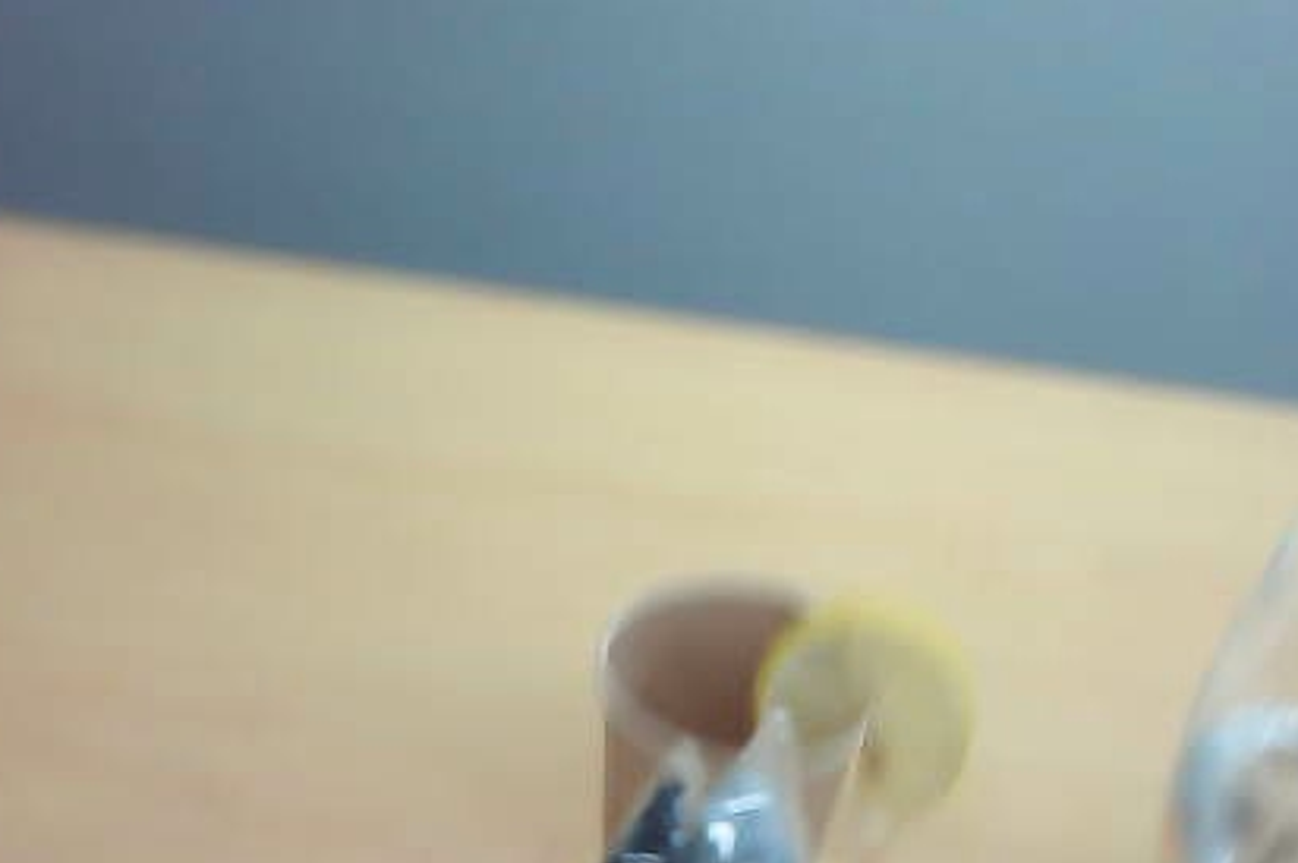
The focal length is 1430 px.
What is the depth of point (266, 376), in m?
0.669
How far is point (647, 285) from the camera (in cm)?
145.5
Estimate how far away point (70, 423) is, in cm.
60.7
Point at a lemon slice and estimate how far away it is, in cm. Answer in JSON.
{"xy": [861, 659], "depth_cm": 37.3}
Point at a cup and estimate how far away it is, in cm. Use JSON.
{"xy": [678, 653], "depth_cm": 41.3}
